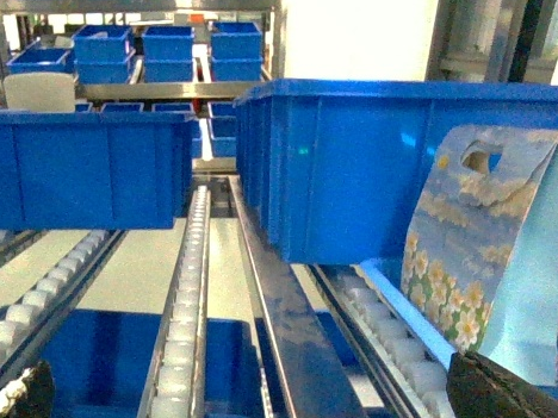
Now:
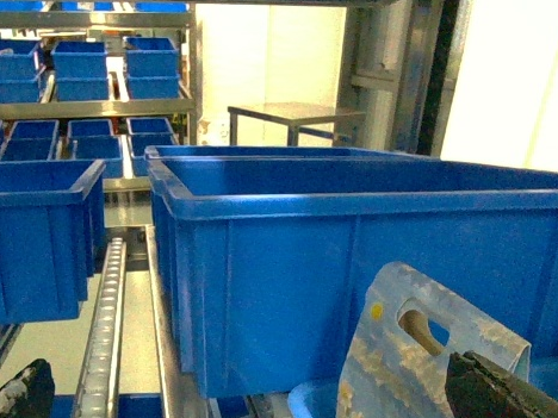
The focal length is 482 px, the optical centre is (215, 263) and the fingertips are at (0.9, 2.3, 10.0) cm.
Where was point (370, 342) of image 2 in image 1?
[435, 188]
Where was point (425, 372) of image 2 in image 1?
[480, 188]
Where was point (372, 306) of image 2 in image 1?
[440, 159]
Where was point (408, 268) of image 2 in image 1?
[473, 125]
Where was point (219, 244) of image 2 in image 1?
[309, 122]
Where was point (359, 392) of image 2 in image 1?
[424, 234]
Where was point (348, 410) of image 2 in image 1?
[414, 253]
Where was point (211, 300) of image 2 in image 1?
[299, 172]
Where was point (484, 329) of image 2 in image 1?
[531, 136]
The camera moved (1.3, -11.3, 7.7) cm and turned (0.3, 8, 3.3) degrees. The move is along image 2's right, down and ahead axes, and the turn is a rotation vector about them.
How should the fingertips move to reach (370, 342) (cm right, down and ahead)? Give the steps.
Same point in image 1: (435, 188)
Lens distortion: small
Corrected for the turn = (435, 188) rotated by (-0.3, -8, -3.3) degrees = (354, 184)
Shift in y = 184 - 342 = -158 px
Pixels from centre = 184 - 263 = -79 px
Depth = (focal length · move down - pixels from centre · move ahead) / shift = (482 · (-11.3) - (-79) · 7.7) / (-158) = (-5446.6 - (-608.3)) / (-158) = -4838.3 / (-158) = 30.6 cm
Right of the camera = (x - centre x) · depth / focal length = (370 - 215) · 30.6 / 482 = 9.8 cm
Down from the camera = (y - centre y) · depth / focal length = (342 - 263) · 30.6 / 482 = 5.0 cm
From the fingertips = (right, down, depth) - fingertips = (9.8, 5.0, 30.6) - (0.9, 2.3, 10.0) = (8.9, 2.7, 20.6) cm
Would closing now pinch that exact spot? no
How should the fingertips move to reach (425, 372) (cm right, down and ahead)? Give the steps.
Same point in image 1: (480, 188)
Lens distortion: small
Corrected for the turn = (480, 188) rotated by (-0.3, -8, -3.3) degrees = (394, 183)
Shift in y = 183 - 372 = -189 px
Pixels from centre = 183 - 263 = -80 px
Depth = (focal length · move down - pixels from centre · move ahead) / shift = (482 · (-11.3) - (-80) · 7.7) / (-189) = (-5446.6 - (-616)) / (-189) = -4830.6 / (-189) = 25.6 cm
Right of the camera = (x - centre x) · depth / focal length = (425 - 215) · 25.6 / 482 = 11.2 cm
Down from the camera = (y - centre y) · depth / focal length = (372 - 263) · 25.6 / 482 = 5.8 cm
From the fingertips = (right, down, depth) - fingertips = (11.2, 5.8, 25.6) - (0.9, 2.3, 10.0) = (10.3, 3.5, 15.6) cm
Would closing now pinch that exact spot? no
